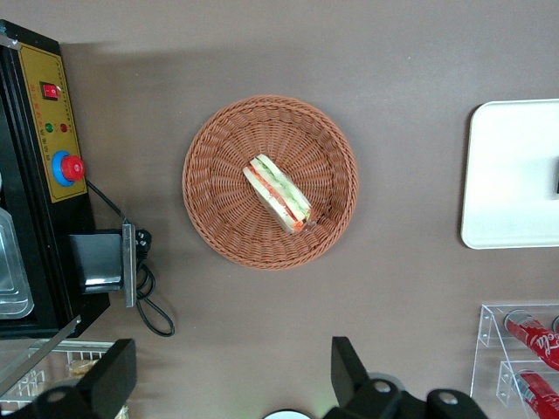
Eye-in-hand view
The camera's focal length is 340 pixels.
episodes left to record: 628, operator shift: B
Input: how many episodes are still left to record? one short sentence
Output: There are 628 episodes left to record.
Input: camera to point (355, 303) distance pls
Reply in plain English.
Output: Point (355, 303) is at a depth of 669 millimetres.
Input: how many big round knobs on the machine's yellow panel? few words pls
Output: just one knob
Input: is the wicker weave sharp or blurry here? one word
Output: Sharp
Input: Determine the distance from point (187, 305) to point (52, 285). Reply in plain English.
Output: Straight-line distance, point (187, 305) to point (52, 285): 244 millimetres.
Input: By what amount is point (430, 47) deeper than point (383, 405)? Reply in plain English.
Output: Relative to point (383, 405), point (430, 47) is further back by 463 millimetres.
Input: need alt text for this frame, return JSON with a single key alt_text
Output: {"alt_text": "Top-down view of a sandwich in a round wicker basket on a grey table, with a black machine on the left and a white tray and red bottles on the right"}
